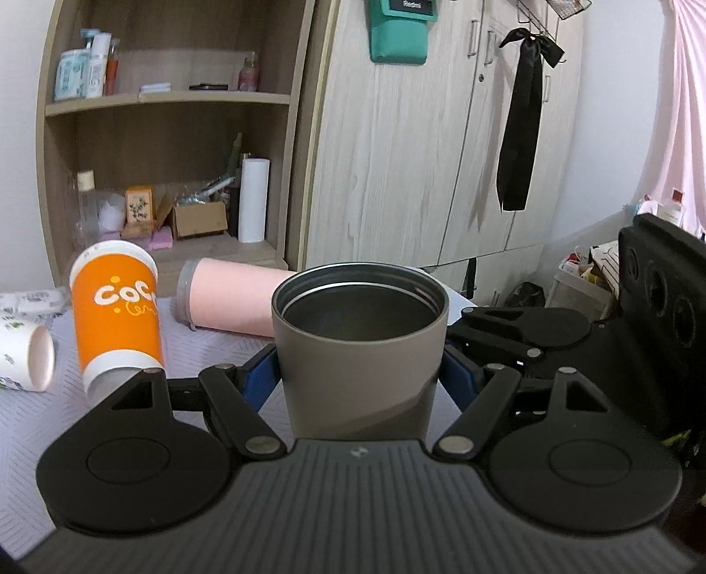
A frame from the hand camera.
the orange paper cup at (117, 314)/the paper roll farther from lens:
the paper roll
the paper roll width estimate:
5.9 centimeters
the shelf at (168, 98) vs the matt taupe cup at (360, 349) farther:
the shelf
